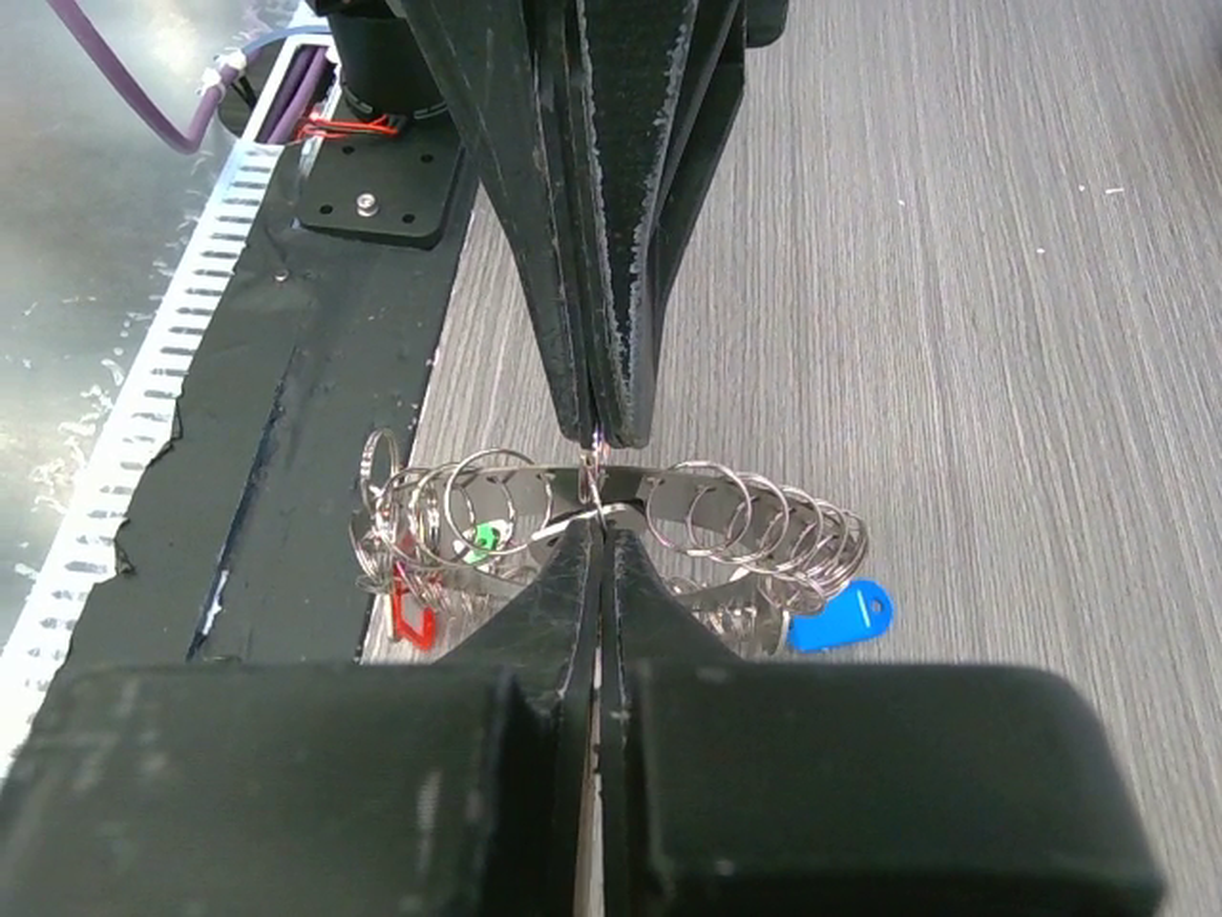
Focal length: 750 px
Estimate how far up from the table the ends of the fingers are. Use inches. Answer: 5.5 in.
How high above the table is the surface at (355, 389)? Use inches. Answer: 0.0 in.
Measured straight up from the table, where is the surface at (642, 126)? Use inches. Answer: 8.2 in.
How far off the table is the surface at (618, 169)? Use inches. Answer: 8.0 in.
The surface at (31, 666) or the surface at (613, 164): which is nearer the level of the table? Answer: The surface at (31, 666).
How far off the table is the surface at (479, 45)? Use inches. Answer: 8.5 in.
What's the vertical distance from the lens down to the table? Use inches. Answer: 11.1 in.
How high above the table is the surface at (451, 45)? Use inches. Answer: 8.5 in.
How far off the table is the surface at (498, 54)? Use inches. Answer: 8.5 in.
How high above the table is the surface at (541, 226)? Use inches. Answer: 7.7 in.
